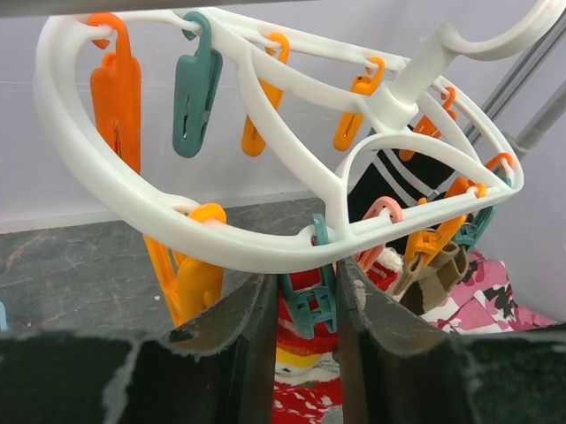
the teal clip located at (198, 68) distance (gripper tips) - 10.1 cm
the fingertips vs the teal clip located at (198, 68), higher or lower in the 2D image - lower
